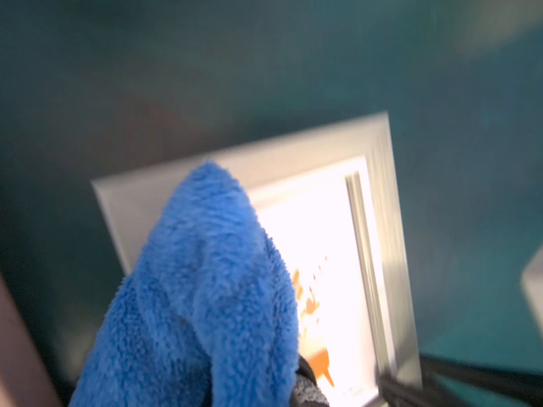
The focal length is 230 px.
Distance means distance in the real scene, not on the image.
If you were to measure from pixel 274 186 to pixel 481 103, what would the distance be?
0.187 meters

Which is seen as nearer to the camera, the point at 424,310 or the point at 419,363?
the point at 419,363

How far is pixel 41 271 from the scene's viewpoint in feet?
0.276

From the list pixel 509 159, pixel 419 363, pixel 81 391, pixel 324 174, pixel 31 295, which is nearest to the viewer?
pixel 81 391

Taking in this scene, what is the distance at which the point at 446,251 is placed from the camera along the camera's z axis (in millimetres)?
192

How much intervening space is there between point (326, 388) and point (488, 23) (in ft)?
0.887

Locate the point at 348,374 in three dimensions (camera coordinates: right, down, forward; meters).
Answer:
(0.049, 0.104, 0.150)

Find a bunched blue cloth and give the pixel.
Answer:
(209, 282)

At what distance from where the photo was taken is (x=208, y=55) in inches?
4.24

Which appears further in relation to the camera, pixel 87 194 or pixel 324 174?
pixel 324 174

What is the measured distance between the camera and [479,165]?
0.655ft

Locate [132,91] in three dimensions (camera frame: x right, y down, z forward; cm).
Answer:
(-6.0, -4.6, 9.5)

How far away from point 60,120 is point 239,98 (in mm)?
77

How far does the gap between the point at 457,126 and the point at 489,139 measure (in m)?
0.041

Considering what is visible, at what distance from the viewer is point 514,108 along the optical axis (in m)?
0.212

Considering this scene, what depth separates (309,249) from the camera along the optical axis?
0.134 m

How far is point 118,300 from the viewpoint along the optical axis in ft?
0.221

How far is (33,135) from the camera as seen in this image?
0.265 feet
